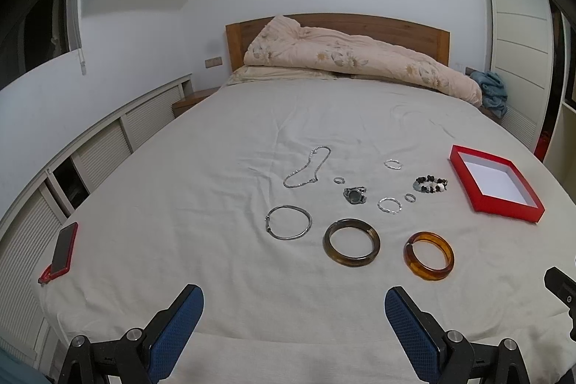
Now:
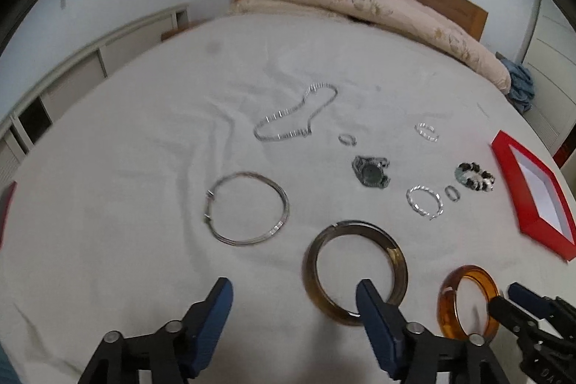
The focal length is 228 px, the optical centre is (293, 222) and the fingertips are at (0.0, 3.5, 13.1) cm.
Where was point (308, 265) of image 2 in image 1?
[326, 242]
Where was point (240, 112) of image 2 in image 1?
[271, 172]
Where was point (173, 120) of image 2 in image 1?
[228, 179]
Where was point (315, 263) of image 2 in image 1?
[329, 240]
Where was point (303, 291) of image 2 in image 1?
[325, 254]
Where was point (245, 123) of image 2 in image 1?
[277, 179]
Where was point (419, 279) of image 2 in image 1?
[390, 245]
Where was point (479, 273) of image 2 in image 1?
[429, 235]
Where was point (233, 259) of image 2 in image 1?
[287, 245]
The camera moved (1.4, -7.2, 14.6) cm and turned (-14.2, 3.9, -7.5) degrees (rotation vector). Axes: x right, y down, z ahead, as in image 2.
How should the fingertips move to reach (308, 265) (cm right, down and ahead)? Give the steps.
In image 1: (326, 242)
Lens distortion: small
Without the rotation = (326, 242) rotated by (14.2, -3.9, 7.5) degrees = (311, 188)
Shift in y = 188 - 265 = -77 px
Pixels from centre = 188 - 222 = -34 px
Depth = (focal length * move down - pixels from centre * move ahead) / shift = (228 * (-7.2) - (-34) * 14.6) / (-77) = (-1641.6 - (-496.4)) / (-77) = -1145.2 / (-77) = 14.9 cm
Right of the camera = (x - centre x) * depth / focal length = (308 - 293) * 14.9 / 228 = 1.0 cm
Down from the camera = (y - centre y) * depth / focal length = (265 - 222) * 14.9 / 228 = 2.8 cm
From the fingertips = (right, down, depth) - fingertips = (1.0, 2.8, 14.9) - (0.0, 3.5, 13.1) = (1.0, -0.7, 1.8) cm
Between the fingers? no
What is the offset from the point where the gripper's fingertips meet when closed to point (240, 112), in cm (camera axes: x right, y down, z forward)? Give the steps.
In image 1: (271, 172)
Lens distortion: too large to triangulate
Depth by eye ~ 24.5 cm
Right of the camera ~ -6.4 cm
Down from the camera ~ -13.2 cm
From the fingertips = (right, down, depth) - fingertips = (-6.4, -13.2, 24.5) - (0.0, 3.5, 13.1) = (-6.4, -16.7, 11.4) cm
Between the fingers? no
